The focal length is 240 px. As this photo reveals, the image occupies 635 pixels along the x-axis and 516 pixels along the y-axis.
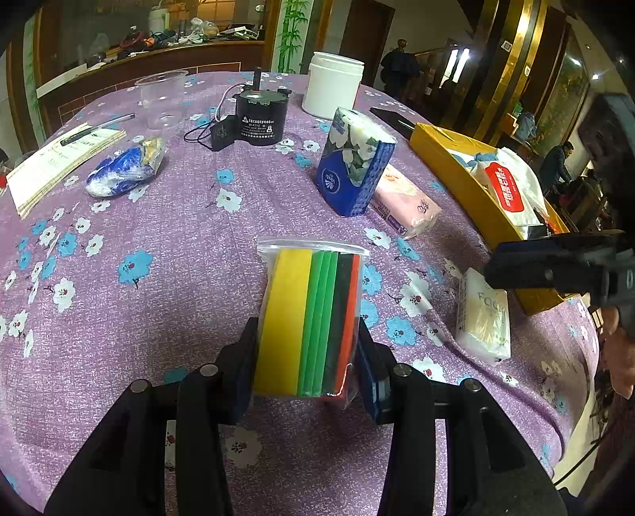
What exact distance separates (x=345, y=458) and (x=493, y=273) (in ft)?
0.39

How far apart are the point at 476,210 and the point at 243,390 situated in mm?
278

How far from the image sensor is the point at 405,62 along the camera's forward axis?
204.6cm

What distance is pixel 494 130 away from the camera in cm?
144.7

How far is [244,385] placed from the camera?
8.0 cm

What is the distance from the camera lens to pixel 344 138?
0.16 m

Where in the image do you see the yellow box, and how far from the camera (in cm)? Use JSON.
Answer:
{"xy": [449, 175], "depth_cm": 25.7}

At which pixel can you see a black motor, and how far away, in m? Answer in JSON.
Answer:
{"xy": [260, 115], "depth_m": 0.219}

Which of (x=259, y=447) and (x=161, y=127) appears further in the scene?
(x=161, y=127)

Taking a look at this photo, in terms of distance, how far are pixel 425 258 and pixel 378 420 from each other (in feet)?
0.47

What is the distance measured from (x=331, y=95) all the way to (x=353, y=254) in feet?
0.97

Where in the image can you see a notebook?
[60,159]

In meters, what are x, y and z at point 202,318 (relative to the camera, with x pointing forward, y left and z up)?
(0.123, 0.056, -0.032)

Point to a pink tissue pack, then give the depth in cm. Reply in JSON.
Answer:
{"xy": [405, 203], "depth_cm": 18.1}

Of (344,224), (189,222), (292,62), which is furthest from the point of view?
(292,62)

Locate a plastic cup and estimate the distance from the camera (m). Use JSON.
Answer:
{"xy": [161, 99], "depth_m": 0.226}

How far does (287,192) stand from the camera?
198 mm

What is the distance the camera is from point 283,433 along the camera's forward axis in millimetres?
93

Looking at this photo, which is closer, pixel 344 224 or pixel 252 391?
pixel 252 391

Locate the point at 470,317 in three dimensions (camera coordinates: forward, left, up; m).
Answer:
(0.131, -0.109, -0.038)

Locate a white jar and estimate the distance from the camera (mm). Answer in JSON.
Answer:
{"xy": [331, 89], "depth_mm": 296}

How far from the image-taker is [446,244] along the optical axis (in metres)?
0.20

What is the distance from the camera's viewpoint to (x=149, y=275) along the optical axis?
132 mm
